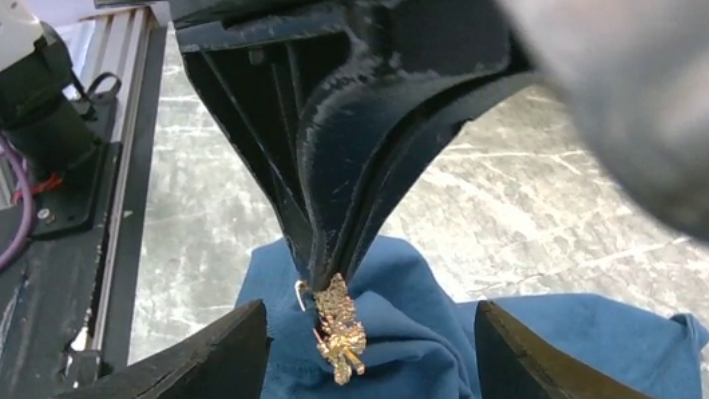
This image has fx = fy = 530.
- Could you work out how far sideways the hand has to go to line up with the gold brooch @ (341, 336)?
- 0.9 centimeters to the left.
